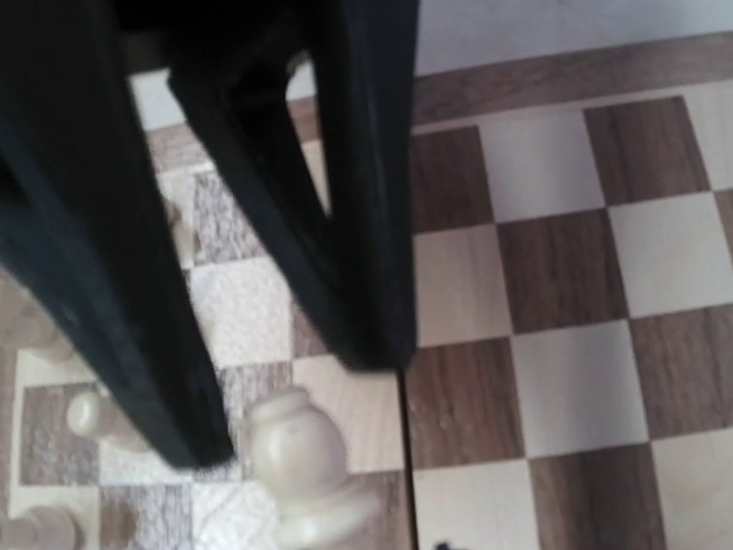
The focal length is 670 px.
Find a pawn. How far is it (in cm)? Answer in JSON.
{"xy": [297, 448], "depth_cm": 8.2}
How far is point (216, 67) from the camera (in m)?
0.122
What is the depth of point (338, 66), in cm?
9.4
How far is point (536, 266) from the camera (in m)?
0.170
